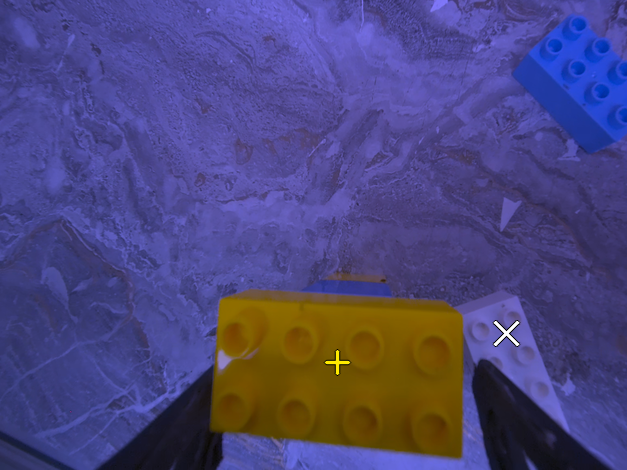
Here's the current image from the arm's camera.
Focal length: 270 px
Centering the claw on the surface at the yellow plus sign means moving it 0.2 in to the left and 1.3 in up.
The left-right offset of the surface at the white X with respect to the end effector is 3.0 in to the right.
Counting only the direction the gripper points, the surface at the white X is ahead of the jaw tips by 1.4 in.
